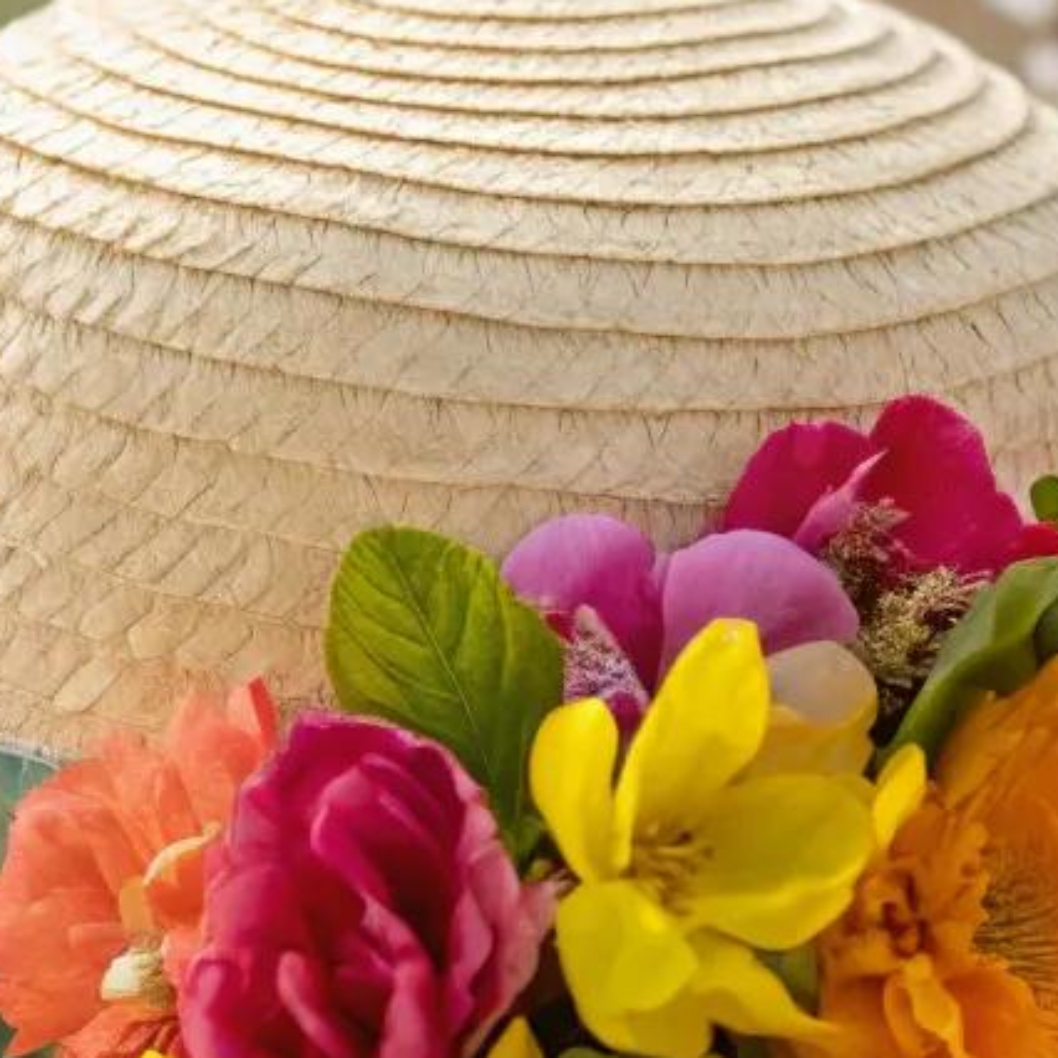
| the straw hat at pixel (157, 537) distance from the magenta flower at pixel (351, 952) | 3in |
| Distance (the spot at (907, 751), the hat crown at pixel (408, 296)) | 4in |
| the hat crown depth estimate | 28in |
| real distance the spot at (574, 132) to the green leaf at pixel (443, 656) | 4in |
| lens-to-straw hat distance | 28in |
| distance camera to the magenta flower at pixel (351, 952) | 26in |
| dist the spot at (425, 875) to the spot at (733, 217) | 4in |
